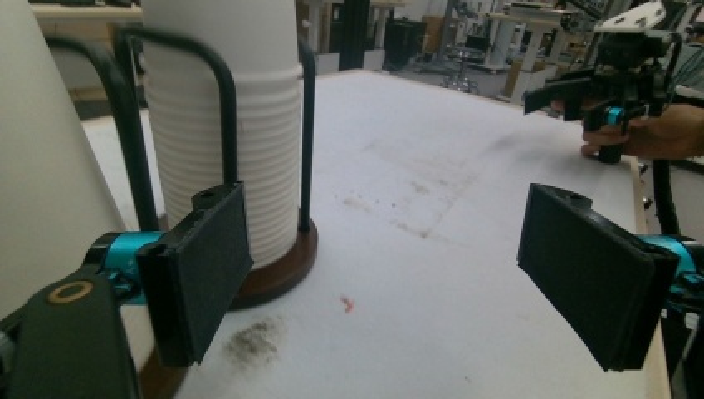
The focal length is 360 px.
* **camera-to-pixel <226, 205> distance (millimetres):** 88
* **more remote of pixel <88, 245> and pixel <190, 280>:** pixel <88, 245>
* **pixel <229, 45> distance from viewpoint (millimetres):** 146
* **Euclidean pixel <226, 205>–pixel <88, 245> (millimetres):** 63
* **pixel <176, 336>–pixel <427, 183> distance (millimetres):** 300
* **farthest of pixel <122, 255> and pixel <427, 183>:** pixel <427, 183>
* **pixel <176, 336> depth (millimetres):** 68
